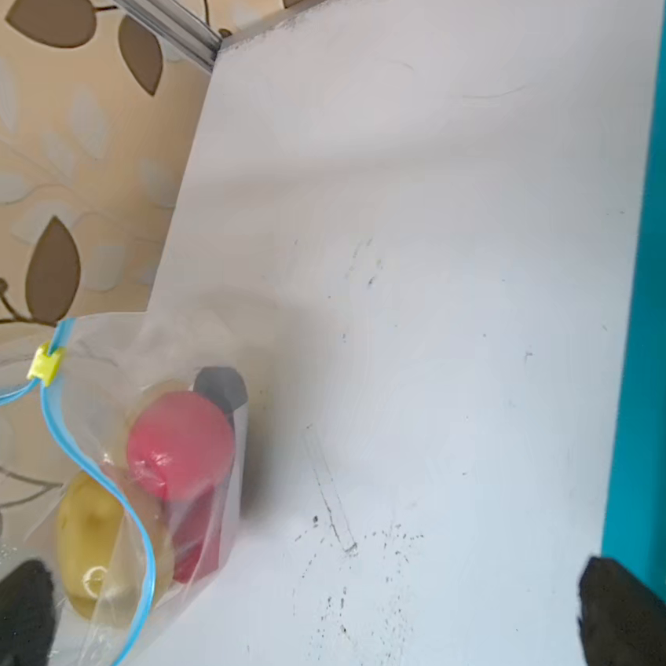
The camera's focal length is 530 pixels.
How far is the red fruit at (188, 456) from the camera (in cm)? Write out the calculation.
Physical size ≈ 6.0 cm
Opposite edges: (143, 411), (216, 484)
Size in the image = sqrt((216 - 143)^2 + (484 - 411)^2) = 103 px
Depth = focal length * physical size / size in the image = 530 * 6.0 / 103 = 30.9 cm
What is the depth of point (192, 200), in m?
0.60
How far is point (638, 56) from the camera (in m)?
0.31
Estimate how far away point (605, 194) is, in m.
0.30
